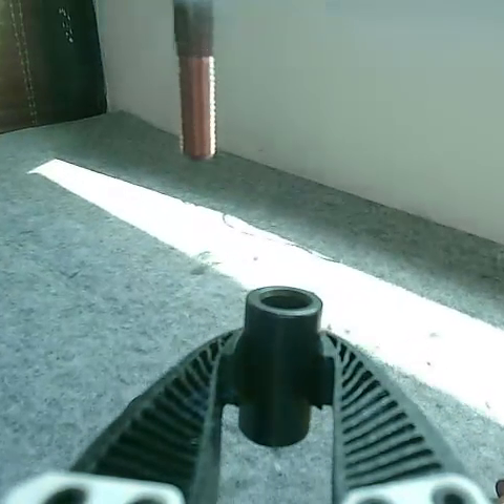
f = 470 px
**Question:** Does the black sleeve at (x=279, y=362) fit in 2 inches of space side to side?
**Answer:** Yes.

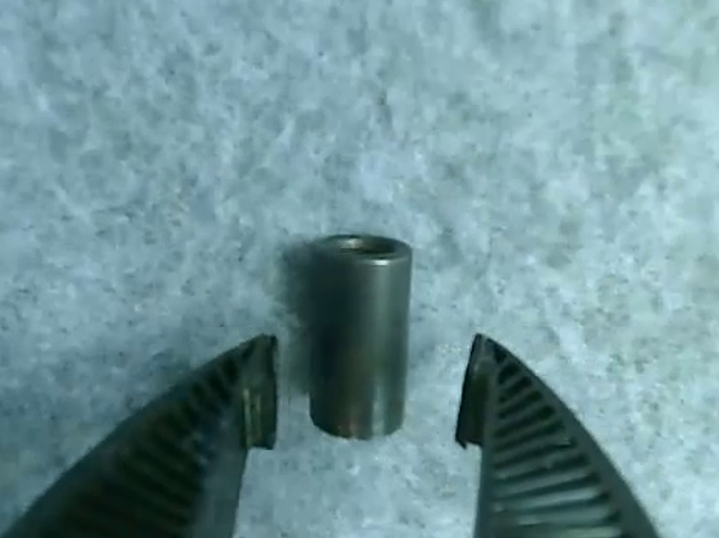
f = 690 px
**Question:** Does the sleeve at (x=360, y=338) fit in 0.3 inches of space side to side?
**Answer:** No.

